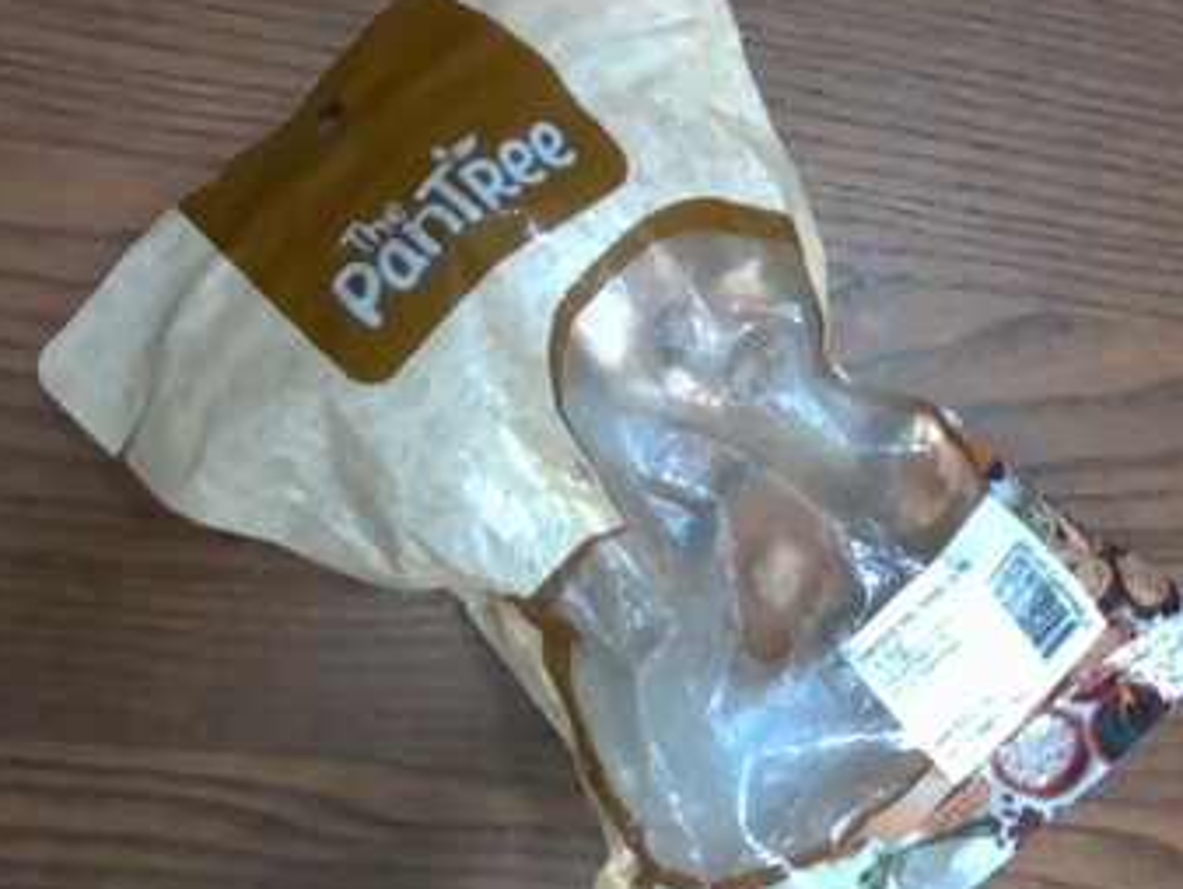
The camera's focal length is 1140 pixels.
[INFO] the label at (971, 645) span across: 4.6 cm
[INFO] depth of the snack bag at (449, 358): 19.9 cm
